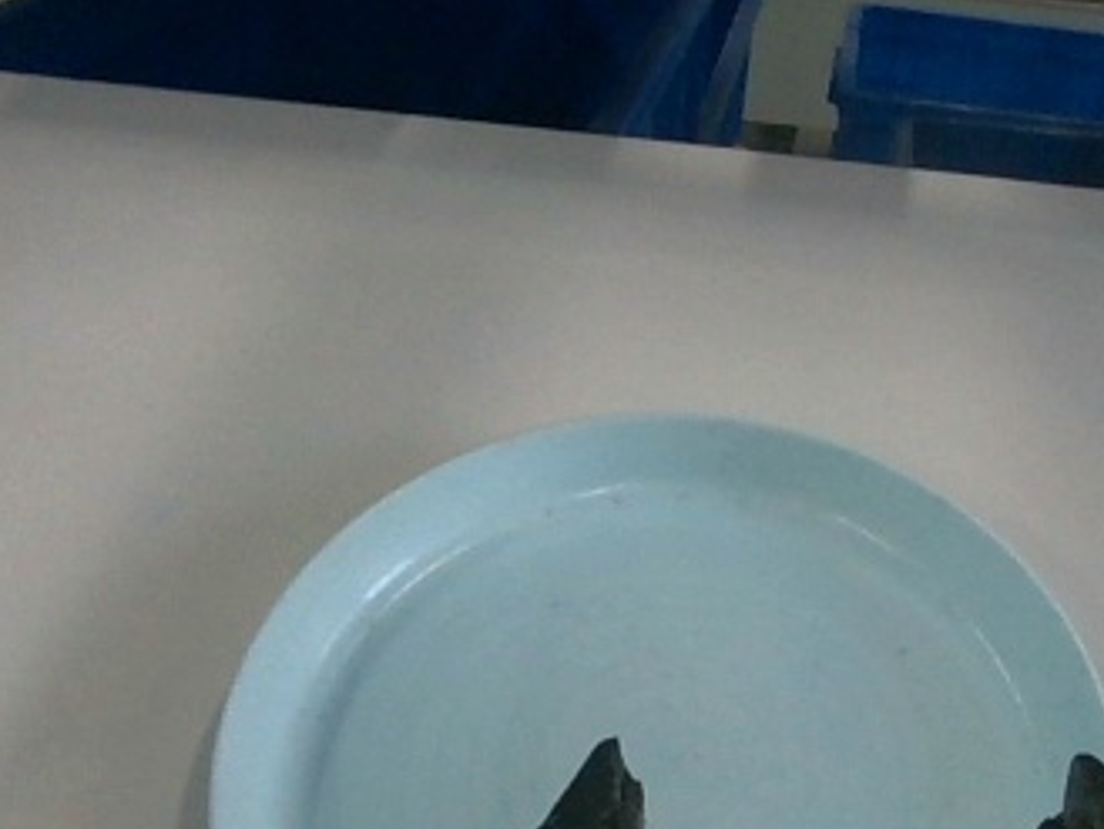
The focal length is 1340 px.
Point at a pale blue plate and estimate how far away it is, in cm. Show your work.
Position in the image: (850, 699)
Edge pixels: (212, 790), (1084, 655)
Size in pixels = √((1084 - 212)² + (790 - 655)²) = 882 px
Physical size ≈ 18.6 cm
Depth = focal length × physical size / size in pixels = 1340 × 18.6 / 882 = 28.3 cm
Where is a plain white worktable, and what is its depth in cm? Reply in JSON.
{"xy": [15, 370], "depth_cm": 37.5}
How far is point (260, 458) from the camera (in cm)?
35.4
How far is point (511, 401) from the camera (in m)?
0.376
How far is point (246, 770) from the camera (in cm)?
26.7
